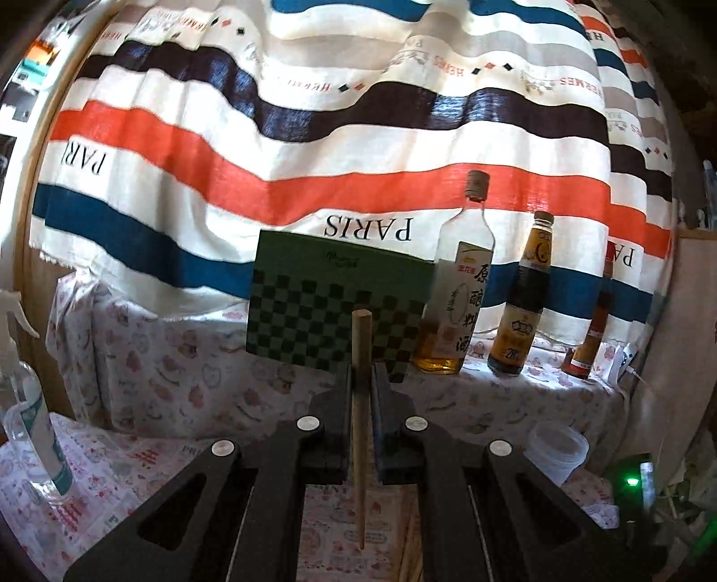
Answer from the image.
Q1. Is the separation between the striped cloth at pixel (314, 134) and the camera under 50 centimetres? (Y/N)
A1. Y

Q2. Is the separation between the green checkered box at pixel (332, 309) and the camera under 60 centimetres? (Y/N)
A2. Y

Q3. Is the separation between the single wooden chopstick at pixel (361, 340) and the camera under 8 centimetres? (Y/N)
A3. N

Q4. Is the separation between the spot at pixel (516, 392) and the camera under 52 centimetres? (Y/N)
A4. Y

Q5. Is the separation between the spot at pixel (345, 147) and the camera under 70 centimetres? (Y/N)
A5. Y

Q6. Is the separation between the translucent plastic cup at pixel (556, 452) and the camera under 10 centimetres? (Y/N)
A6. N

